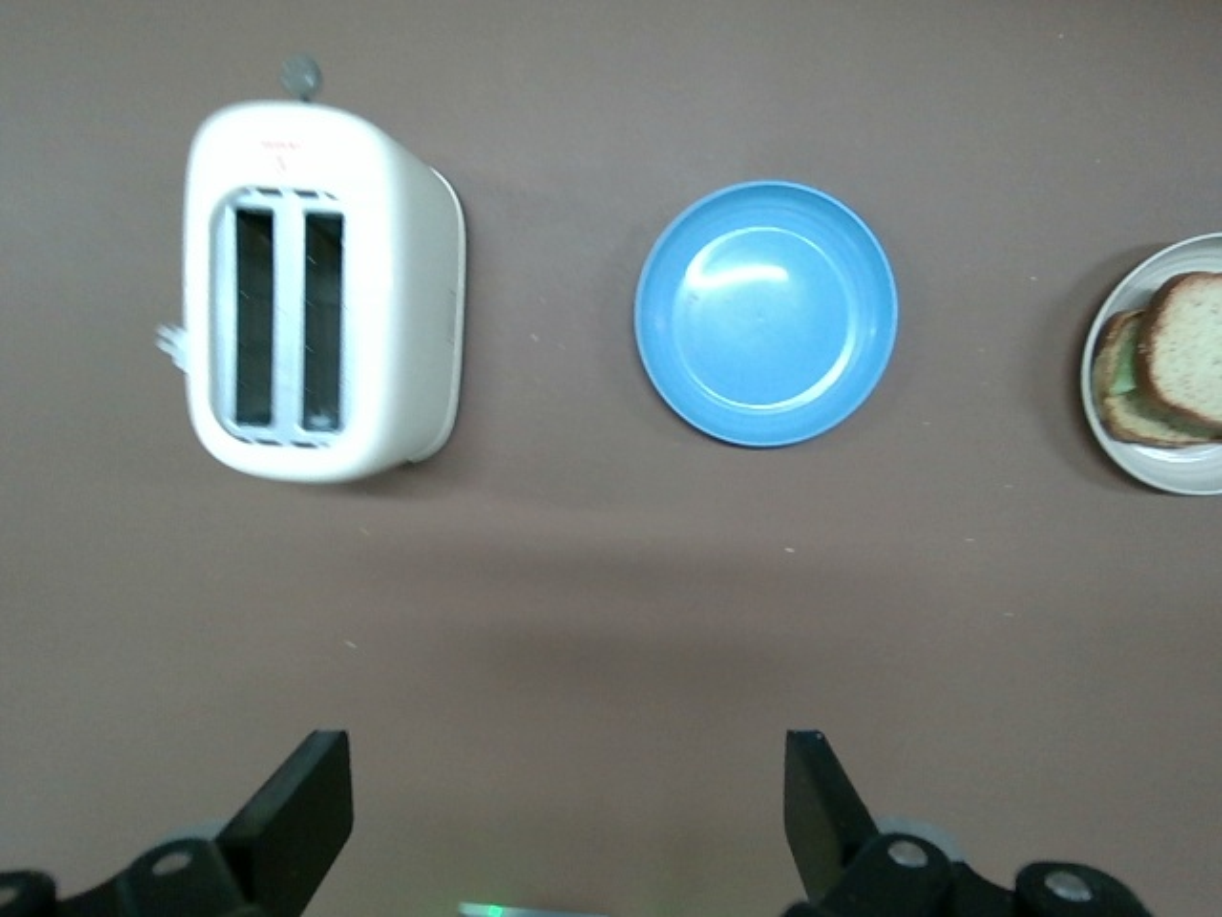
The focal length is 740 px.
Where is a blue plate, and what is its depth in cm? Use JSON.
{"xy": [766, 295], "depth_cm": 57.2}
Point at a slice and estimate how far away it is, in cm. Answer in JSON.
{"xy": [1180, 325], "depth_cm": 51.3}
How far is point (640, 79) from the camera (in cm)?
55.9
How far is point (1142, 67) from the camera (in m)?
0.55
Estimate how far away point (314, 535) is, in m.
0.62
